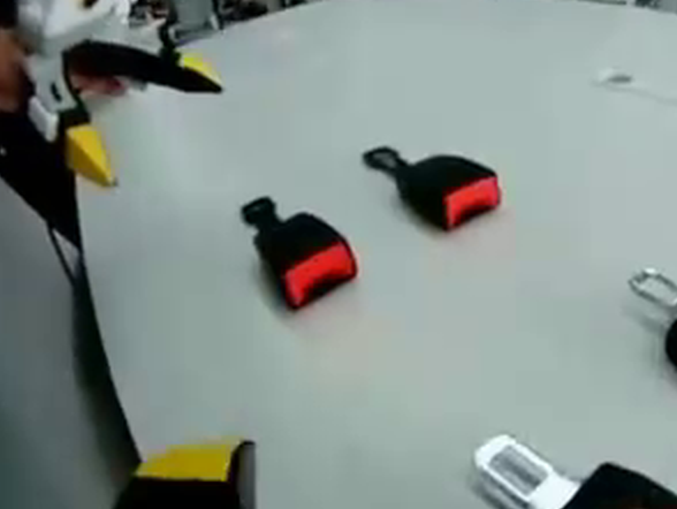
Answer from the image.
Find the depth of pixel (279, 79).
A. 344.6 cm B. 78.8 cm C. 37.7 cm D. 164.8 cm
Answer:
B. 78.8 cm
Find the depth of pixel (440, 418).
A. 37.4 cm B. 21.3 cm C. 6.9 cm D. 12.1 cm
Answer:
B. 21.3 cm
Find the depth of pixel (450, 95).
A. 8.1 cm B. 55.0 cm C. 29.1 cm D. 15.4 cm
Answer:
B. 55.0 cm
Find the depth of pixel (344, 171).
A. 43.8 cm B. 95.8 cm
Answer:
A. 43.8 cm
